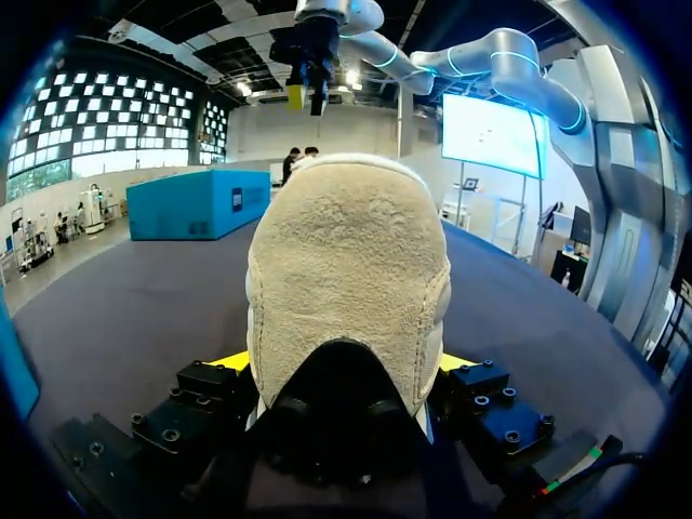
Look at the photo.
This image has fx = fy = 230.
camera-to-spot at 353,274 distance: 7.0 centimeters
nearer to lens (the spot at 213,338 / the spot at 444,82): The spot at 213,338
the spot at 319,281 distance from viewpoint: 7.0 centimeters
